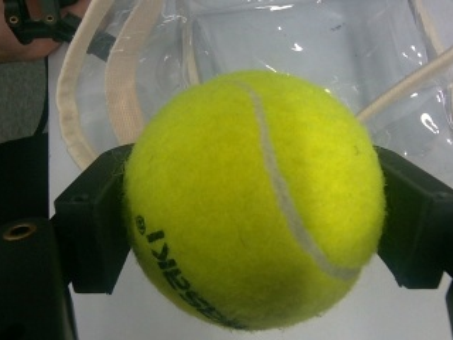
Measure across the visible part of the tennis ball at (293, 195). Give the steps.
Actual size ≈ 6.4 cm
Opposite edges: (128, 216), (382, 184)
Apparent size = √((382 - 128)² + (216 - 184)²) = 256 px
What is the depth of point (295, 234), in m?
0.062
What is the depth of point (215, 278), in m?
0.065
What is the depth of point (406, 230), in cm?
7.9
